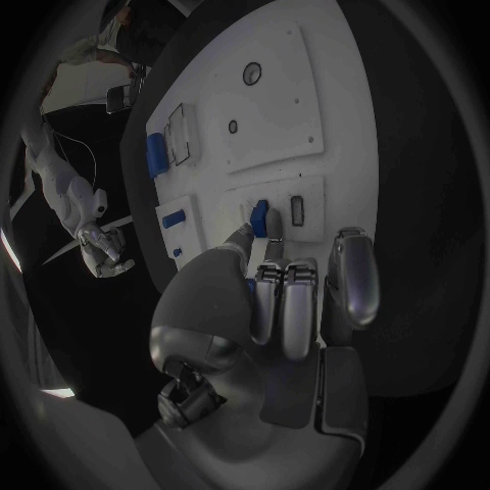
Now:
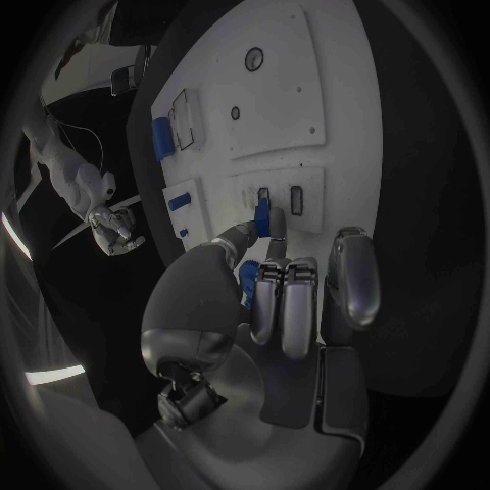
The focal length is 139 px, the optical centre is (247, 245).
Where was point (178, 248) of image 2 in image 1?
[170, 270]
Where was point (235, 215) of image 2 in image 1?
[232, 231]
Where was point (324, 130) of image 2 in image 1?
[322, 139]
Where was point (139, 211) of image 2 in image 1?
[130, 232]
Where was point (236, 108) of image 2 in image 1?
[234, 122]
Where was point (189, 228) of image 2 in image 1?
[183, 247]
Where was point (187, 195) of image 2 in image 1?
[181, 212]
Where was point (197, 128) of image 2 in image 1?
[193, 142]
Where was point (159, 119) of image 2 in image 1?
[155, 135]
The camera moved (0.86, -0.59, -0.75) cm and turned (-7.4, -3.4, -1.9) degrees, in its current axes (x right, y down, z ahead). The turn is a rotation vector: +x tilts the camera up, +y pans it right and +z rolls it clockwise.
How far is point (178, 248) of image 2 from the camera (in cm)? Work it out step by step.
Same point in image 1: (170, 270)
Lens distortion: too large to triangulate
Depth by eye ≈ 40.1 cm
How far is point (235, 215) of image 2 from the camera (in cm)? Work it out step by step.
Same point in image 1: (232, 231)
Lens distortion: too large to triangulate
Depth by eye ≈ 18.2 cm
